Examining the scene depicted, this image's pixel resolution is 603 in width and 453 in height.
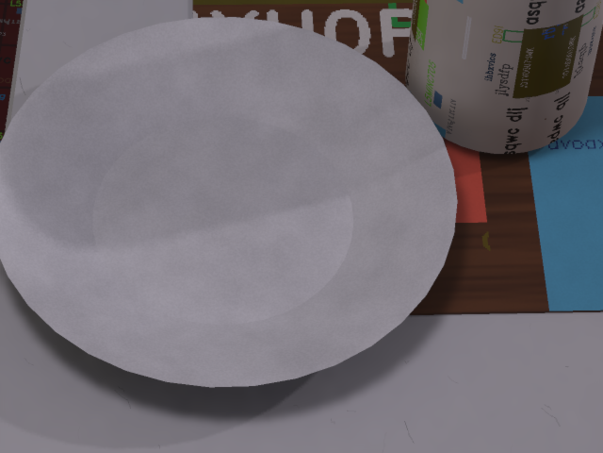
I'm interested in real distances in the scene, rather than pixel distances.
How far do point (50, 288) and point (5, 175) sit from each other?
5.3 cm

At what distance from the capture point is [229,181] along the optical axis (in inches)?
33.83

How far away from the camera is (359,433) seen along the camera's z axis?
0.80m

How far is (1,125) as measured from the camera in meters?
2.09

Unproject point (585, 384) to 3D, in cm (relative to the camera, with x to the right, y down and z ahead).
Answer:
(10.4, 5.8, 81.5)

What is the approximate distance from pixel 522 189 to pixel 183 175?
131 mm

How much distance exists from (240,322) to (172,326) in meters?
0.03

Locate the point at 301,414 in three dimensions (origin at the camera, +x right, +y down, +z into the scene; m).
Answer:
(0.000, 0.067, 0.803)

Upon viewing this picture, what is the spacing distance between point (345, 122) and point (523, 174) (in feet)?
0.24

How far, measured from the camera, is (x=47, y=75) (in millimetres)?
896

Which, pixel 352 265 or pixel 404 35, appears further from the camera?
pixel 404 35

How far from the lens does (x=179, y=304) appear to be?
824mm

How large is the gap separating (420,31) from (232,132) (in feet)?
0.28

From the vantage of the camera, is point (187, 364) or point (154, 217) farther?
point (154, 217)

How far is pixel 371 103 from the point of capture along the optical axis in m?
0.87

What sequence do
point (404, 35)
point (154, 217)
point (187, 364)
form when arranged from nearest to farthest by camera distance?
point (187, 364) → point (154, 217) → point (404, 35)

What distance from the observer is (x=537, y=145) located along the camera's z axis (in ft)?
2.85

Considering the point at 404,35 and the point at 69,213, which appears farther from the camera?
the point at 404,35

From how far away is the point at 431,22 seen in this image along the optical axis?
835 mm

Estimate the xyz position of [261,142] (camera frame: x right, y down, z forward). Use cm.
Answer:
(-1.6, -3.3, 87.2)

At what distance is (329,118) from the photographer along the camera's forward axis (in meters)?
0.87

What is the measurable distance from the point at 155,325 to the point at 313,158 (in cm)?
10.1

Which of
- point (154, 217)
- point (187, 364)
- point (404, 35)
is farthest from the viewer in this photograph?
point (404, 35)
